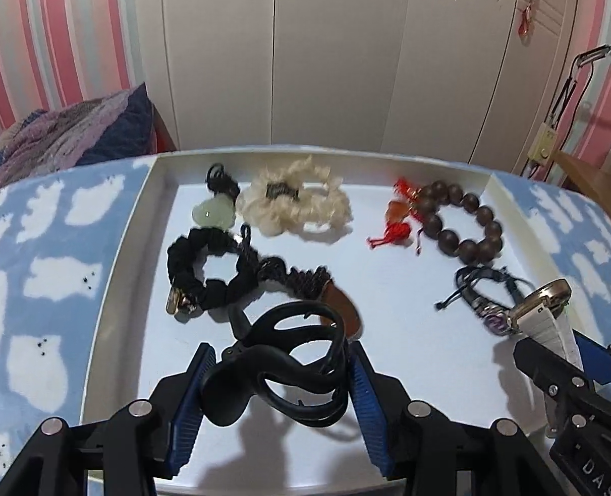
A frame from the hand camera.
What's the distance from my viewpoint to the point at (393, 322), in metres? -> In camera coordinates, the point at (393, 322) has a depth of 0.193 metres.
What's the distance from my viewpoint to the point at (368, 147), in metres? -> In camera coordinates, the point at (368, 147) has a depth of 1.094 metres.
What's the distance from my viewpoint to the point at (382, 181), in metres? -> In camera coordinates, the point at (382, 181) has a depth of 0.282 metres.
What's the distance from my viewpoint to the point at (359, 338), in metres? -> In camera coordinates, the point at (359, 338) has a depth of 0.182 metres.
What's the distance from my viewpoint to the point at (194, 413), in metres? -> In camera coordinates, the point at (194, 413) has a depth of 0.083 metres.
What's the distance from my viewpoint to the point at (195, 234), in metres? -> In camera coordinates, the point at (195, 234) has a depth of 0.197 metres.
